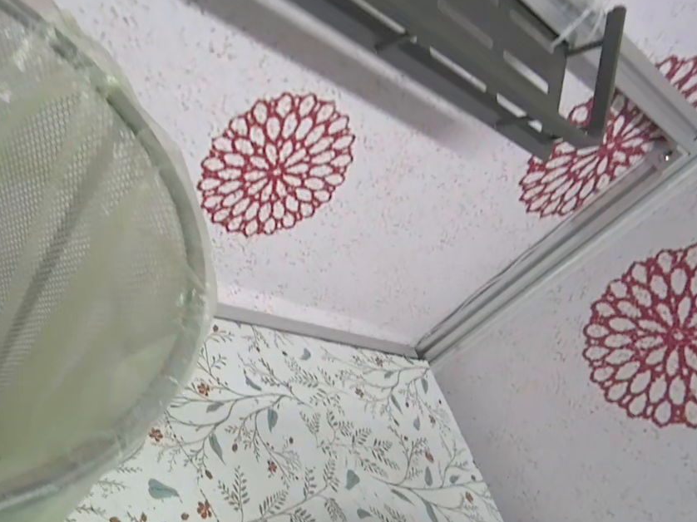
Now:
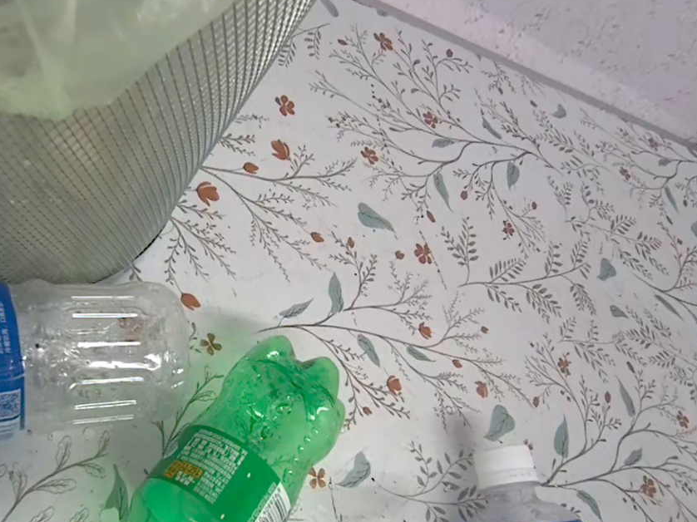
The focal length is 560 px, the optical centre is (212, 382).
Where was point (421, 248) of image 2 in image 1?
[202, 505]
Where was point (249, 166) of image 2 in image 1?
hidden
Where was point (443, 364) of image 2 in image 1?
out of view
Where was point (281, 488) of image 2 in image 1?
out of view
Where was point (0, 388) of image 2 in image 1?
out of view
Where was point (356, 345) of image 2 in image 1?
out of view
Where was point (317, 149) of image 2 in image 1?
hidden
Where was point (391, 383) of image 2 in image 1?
out of view
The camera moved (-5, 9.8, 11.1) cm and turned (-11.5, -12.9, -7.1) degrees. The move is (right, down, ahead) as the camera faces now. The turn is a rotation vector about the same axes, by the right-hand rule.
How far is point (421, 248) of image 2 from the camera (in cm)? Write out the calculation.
Same point in image 1: (202, 505)
Lens distortion: small, but non-square pixels can throw off triangulation
Depth ≈ 39.8 cm
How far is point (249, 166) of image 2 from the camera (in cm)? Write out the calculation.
Same point in image 1: hidden, so can't triangulate
Depth ≈ 36.2 cm
